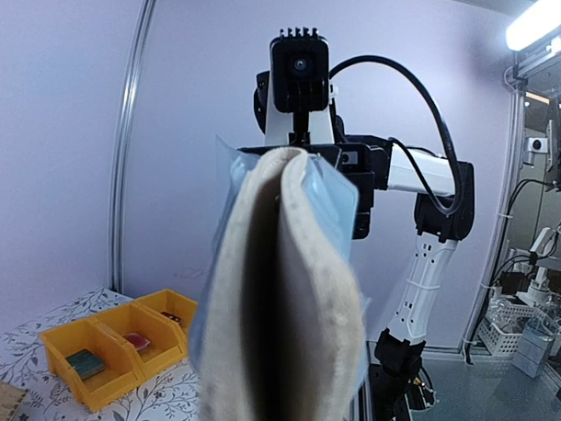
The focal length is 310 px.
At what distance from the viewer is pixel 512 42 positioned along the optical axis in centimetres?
46.7

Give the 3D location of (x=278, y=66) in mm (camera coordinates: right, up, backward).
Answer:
(-1, 87, -175)

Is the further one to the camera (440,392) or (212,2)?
(212,2)

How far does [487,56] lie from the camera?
1.978 ft

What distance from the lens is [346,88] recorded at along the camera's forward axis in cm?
68.8

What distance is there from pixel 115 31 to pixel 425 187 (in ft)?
2.718

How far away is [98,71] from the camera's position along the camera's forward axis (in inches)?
25.94

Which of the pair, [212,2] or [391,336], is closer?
[391,336]

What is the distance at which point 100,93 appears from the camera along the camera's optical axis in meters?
0.687

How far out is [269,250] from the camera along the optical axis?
7.4cm

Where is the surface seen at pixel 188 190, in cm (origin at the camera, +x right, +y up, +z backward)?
(-24.1, 5.1, -79.3)

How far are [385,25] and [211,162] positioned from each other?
558 millimetres

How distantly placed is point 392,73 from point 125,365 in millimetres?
828

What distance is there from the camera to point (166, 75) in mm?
766

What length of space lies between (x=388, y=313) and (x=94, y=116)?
2.991 feet

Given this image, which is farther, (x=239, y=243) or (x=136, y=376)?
(x=136, y=376)

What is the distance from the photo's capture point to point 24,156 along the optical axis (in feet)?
1.630

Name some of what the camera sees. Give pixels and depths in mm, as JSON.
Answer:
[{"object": "bin", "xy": [113, 341], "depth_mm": 471}, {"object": "holder", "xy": [279, 300], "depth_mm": 70}]
